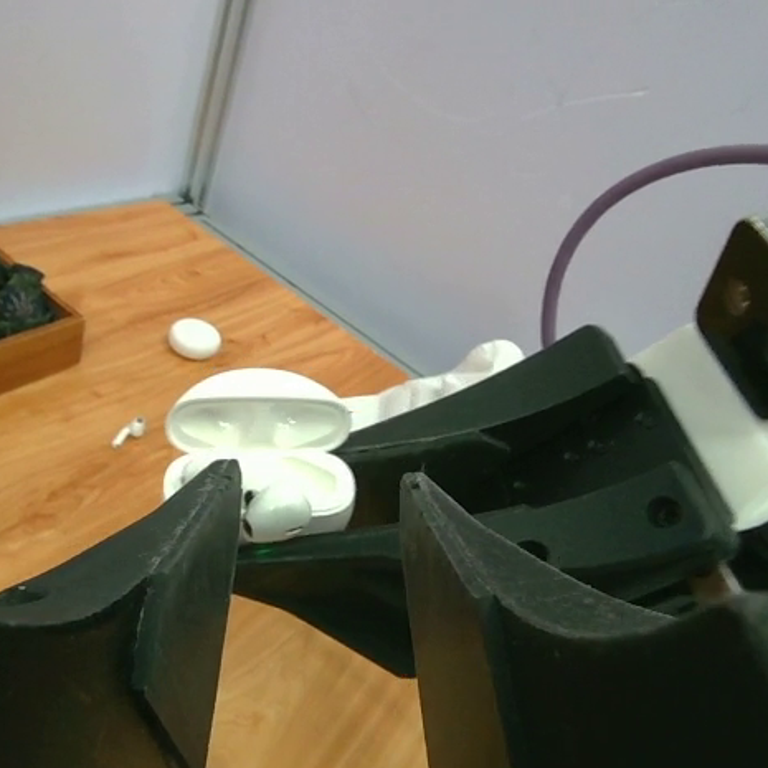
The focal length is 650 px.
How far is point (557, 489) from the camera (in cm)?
18.6
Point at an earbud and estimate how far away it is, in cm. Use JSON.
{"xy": [278, 516], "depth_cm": 15.4}
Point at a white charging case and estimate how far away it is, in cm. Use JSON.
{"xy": [270, 420], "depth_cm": 16.3}
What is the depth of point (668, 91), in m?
0.566
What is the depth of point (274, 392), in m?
0.160
